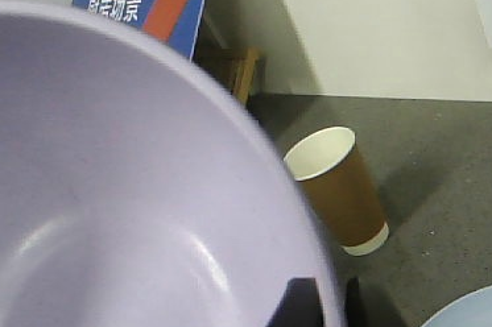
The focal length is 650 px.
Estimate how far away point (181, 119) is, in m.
0.14
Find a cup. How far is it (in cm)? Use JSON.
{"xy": [344, 190], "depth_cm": 68.5}
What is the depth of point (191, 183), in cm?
15.3
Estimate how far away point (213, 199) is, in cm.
15.2
